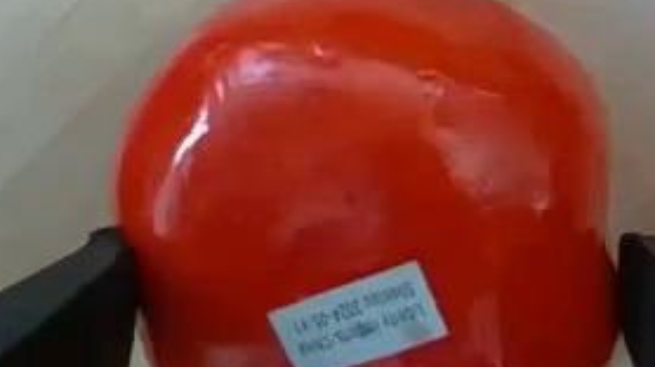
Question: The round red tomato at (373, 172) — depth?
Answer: 0.091 metres.

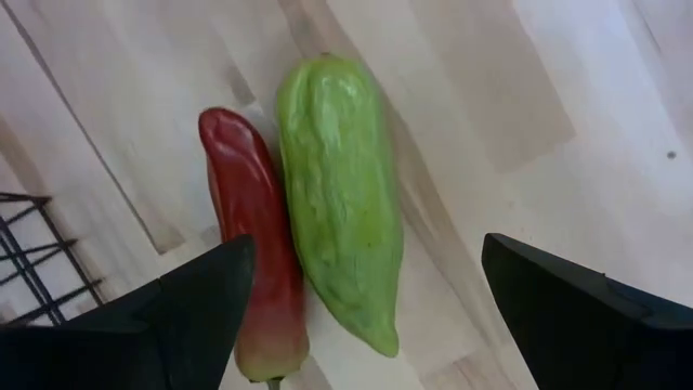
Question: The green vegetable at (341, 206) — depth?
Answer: 0.136 metres.

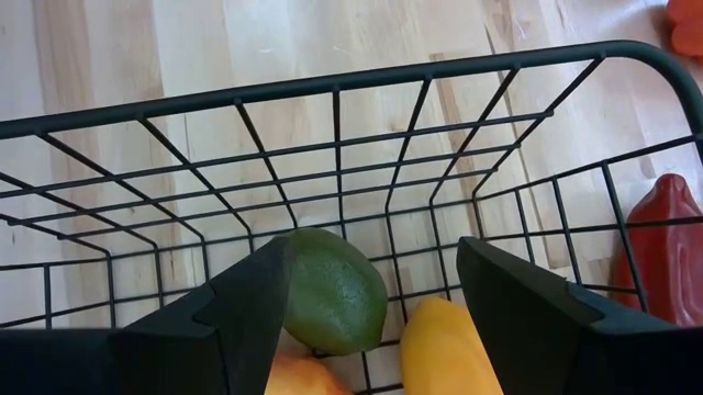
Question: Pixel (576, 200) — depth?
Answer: 0.228 metres.

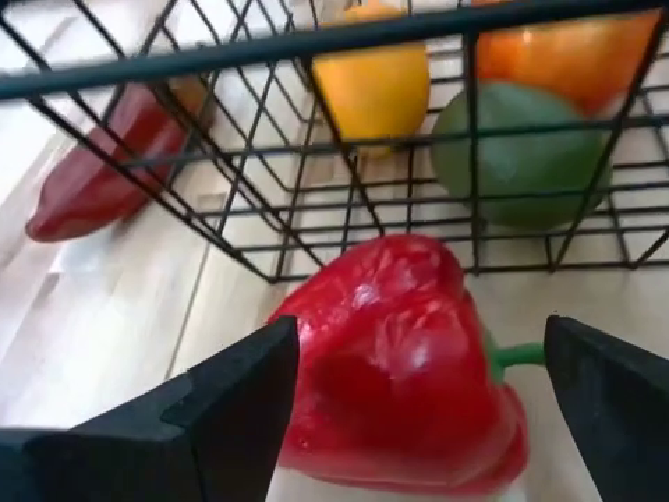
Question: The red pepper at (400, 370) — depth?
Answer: 0.097 metres.

